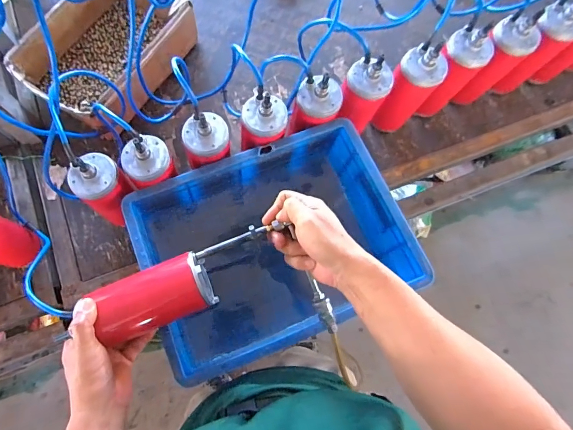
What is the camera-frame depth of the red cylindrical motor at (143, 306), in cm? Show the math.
Edges: (94, 324), (208, 276)
Actual size across the line of sight ≈ 16.1 cm
Size in pixels = √((208 − 94)² + (324 − 276)²) = 124 px
Focal length ≈ 350 px
Distance from the camera = focal length × actual size ÷ size in pixels = 350 × 16.1 ÷ 124 = 45.4 cm
